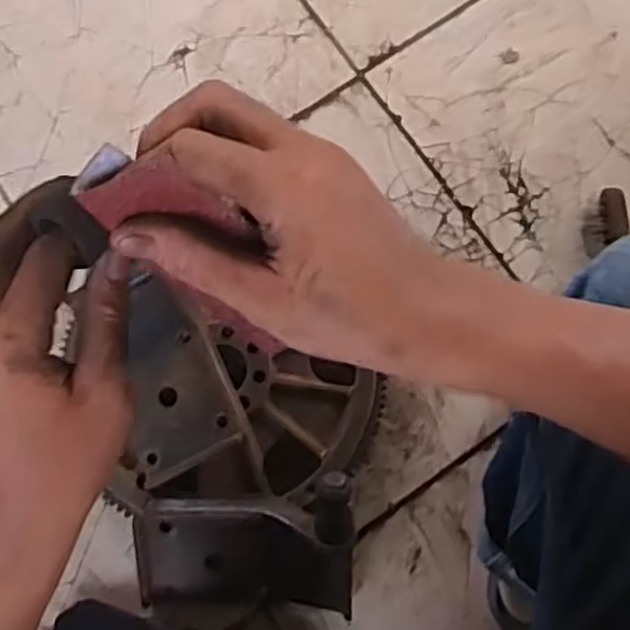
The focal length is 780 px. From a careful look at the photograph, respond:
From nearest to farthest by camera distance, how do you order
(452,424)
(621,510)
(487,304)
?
(487,304) < (621,510) < (452,424)

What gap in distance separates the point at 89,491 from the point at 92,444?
0.062 feet

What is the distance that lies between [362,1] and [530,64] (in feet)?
0.679

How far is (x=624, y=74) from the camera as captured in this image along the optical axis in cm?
88.6

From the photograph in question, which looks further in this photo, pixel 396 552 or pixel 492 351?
pixel 396 552

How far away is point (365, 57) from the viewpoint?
2.923ft

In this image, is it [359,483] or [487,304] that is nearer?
[487,304]

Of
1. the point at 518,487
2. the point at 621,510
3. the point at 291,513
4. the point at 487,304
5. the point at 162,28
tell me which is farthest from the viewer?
the point at 162,28

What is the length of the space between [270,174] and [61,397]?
0.114m

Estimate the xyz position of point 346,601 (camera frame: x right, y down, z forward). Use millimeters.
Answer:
(29, 266, 736)

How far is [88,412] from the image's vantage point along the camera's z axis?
297mm

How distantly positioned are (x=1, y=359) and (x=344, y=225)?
0.426 feet

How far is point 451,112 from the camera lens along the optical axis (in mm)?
879

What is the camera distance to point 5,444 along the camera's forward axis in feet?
0.944

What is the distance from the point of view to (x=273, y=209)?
0.866 feet

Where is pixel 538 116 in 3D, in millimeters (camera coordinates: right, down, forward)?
(252, -224, 875)

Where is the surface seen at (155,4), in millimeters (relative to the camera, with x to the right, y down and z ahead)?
(-189, -366, 908)

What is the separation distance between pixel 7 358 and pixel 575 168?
2.382 feet

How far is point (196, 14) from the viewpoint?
905mm

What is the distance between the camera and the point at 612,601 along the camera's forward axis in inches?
16.48

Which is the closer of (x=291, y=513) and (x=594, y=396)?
(x=594, y=396)

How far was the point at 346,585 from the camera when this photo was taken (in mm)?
723

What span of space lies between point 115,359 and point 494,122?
0.680 metres
